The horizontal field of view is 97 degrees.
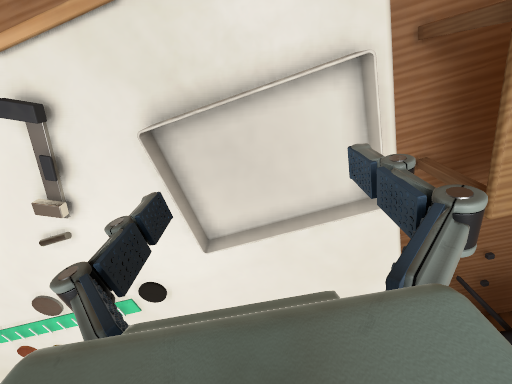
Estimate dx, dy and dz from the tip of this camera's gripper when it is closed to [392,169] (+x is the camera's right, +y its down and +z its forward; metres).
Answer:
(0.072, -0.006, -0.052)

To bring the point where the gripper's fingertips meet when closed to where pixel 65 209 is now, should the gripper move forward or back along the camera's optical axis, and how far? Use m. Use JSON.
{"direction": "forward", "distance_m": 0.277}

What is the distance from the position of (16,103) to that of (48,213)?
7.93 inches

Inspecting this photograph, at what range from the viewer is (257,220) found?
479 millimetres

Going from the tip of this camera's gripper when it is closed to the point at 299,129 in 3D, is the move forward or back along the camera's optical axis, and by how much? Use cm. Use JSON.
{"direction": "forward", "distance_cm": 22.2}

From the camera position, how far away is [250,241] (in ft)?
1.472

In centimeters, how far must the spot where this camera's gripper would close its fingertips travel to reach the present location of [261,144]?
24.7

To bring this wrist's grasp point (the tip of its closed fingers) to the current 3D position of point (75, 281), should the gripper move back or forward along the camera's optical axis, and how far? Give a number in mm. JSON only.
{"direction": "back", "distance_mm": 70}

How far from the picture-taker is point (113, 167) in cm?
42.8

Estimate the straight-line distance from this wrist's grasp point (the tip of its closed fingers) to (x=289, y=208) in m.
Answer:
0.306

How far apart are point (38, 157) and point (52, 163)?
0.040 metres

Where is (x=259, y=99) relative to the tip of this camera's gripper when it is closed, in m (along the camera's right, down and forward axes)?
(0.007, -0.144, 0.200)

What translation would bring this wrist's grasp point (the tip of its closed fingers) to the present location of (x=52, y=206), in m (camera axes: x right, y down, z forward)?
(-0.382, 0.033, 0.261)

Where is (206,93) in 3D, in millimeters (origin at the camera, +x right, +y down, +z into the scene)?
(-80, -159, 370)

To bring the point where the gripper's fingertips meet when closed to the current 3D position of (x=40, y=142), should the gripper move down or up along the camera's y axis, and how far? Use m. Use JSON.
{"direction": "up", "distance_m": 0.080}

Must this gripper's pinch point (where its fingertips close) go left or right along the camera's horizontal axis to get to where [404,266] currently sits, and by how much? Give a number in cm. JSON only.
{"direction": "right", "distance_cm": 4.5}

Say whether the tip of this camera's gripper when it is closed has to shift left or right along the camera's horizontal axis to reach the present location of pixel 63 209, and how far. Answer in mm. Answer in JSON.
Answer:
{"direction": "left", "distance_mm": 370}

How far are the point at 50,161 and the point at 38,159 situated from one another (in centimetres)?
4.2

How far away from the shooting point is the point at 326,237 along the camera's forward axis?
19.88 inches

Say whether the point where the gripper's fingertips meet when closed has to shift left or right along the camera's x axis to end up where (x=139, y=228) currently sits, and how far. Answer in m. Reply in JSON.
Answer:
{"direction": "left", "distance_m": 0.074}
